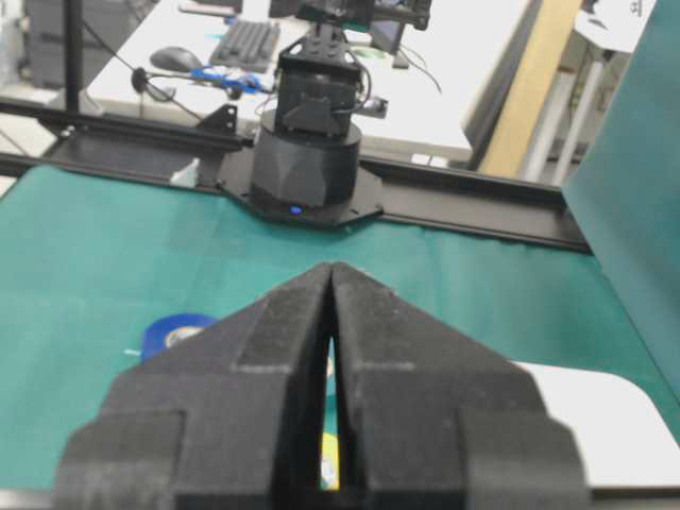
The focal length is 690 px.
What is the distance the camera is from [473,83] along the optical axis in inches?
86.98

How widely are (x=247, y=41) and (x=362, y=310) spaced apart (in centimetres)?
145.1

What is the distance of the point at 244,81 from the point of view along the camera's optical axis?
4.135 feet

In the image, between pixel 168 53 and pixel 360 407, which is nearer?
pixel 360 407

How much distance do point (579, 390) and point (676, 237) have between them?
0.641 feet

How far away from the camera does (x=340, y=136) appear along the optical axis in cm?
77.0

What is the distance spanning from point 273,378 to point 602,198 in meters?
0.807

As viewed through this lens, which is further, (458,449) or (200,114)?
(200,114)

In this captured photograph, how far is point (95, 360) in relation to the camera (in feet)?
1.758

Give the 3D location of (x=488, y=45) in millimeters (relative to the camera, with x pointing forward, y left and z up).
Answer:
(2142, -473, 681)

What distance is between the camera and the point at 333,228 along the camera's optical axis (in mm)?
774

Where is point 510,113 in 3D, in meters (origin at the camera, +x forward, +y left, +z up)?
(2.248, -0.569, 0.493)

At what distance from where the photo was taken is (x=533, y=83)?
7.204 feet

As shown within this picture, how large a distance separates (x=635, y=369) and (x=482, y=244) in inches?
9.13

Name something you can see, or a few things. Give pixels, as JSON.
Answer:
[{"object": "dark blue roll", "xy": [174, 333]}]

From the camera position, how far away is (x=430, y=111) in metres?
1.448

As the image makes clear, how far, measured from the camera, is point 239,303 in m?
0.635
